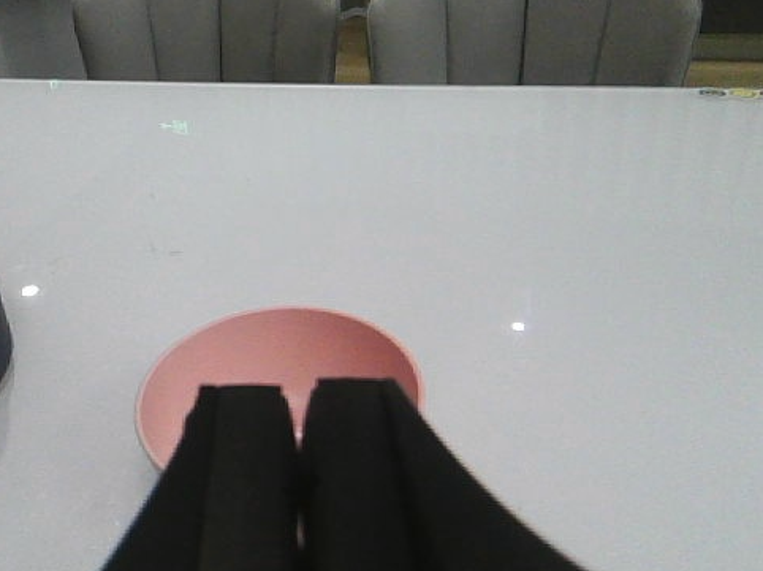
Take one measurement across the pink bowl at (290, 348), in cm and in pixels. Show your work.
Actual size ≈ 13.5 cm
Edge pixels: (138, 404), (401, 346)
Size in pixels = √((401 − 138)² + (404 − 346)²) = 269 px
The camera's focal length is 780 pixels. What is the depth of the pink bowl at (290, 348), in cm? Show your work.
Distance from the camera = focal length × actual size ÷ size in pixels = 780 × 13.5 ÷ 269 = 39.1 cm
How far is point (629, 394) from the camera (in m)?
0.435
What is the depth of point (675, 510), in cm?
36.6
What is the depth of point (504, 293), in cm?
52.9
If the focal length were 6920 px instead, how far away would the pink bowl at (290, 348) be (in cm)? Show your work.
Distance from the camera = focal length × actual size ÷ size in pixels = 6920 × 13.5 ÷ 269 = 347.3 cm
